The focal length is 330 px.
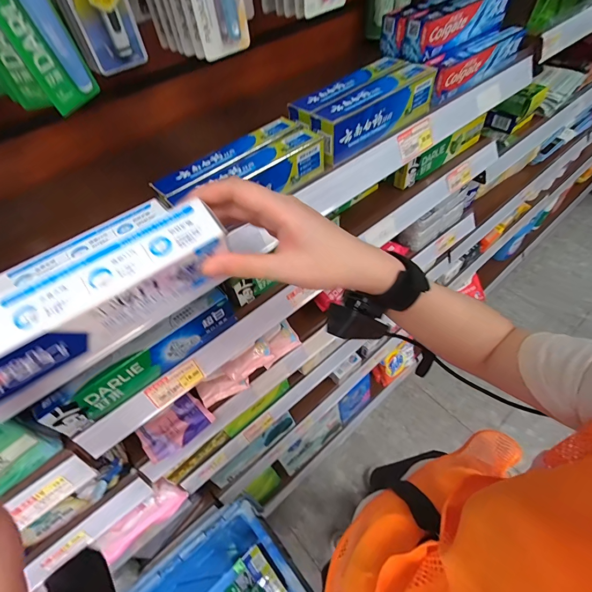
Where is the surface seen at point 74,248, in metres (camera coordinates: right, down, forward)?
(-0.192, -0.041, 0.289)

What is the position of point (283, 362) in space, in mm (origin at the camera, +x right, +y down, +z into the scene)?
(-22, 122, 612)

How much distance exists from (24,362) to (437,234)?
0.745 meters

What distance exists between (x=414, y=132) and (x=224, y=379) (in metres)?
0.475

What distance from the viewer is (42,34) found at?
0.724 feet

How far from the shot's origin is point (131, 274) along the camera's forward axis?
21.5 centimetres

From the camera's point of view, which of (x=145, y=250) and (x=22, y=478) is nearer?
(x=145, y=250)

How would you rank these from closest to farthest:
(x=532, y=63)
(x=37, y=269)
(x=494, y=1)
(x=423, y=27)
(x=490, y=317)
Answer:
(x=37, y=269) → (x=490, y=317) → (x=423, y=27) → (x=494, y=1) → (x=532, y=63)

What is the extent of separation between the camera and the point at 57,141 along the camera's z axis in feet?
1.385

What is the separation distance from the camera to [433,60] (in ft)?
1.516

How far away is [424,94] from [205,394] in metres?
0.554

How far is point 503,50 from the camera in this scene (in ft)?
1.636

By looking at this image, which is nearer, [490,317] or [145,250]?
[145,250]

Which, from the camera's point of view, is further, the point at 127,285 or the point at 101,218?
the point at 101,218

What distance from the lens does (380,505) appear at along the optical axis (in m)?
0.464

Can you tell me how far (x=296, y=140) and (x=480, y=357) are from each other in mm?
318

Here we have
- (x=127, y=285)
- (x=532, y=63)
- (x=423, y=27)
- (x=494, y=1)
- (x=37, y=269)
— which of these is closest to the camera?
(x=127, y=285)

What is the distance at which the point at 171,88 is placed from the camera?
18.16 inches

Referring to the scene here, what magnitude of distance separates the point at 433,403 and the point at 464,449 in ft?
3.037

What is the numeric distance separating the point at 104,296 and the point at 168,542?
0.935m

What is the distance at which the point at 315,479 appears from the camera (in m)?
1.297

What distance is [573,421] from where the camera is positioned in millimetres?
285

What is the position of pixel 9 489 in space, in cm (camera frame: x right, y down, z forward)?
(-32.3, 21.8, 37.7)
